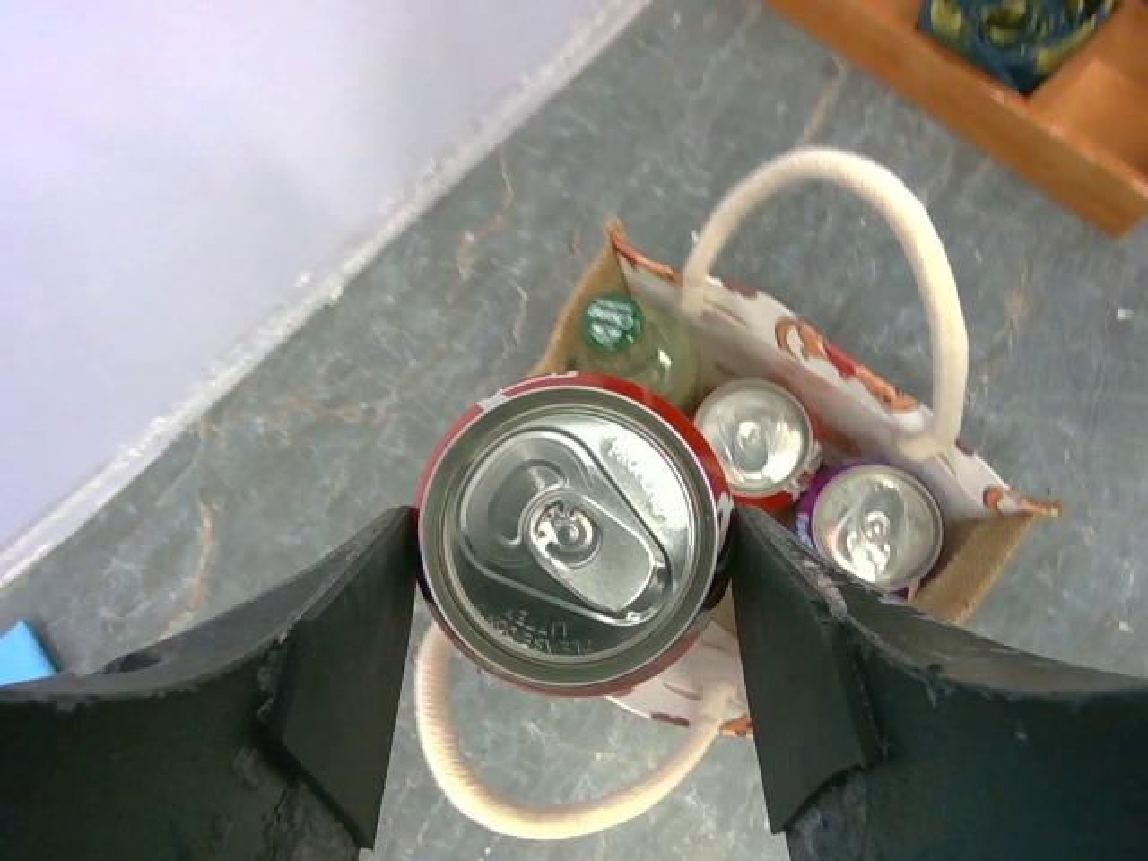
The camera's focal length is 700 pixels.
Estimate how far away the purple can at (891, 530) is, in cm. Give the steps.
Physical size: about 5.9 cm
Edges: (810, 487), (936, 555)
Size in the image = sqrt((936 - 810)^2 + (555 - 487)^2) = 143 px
Distance = focal length * physical size / size in the image = 700 * 5.9 / 143 = 28.9 cm
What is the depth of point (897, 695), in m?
0.066
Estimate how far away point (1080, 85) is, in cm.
43.1
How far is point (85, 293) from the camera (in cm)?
40.1
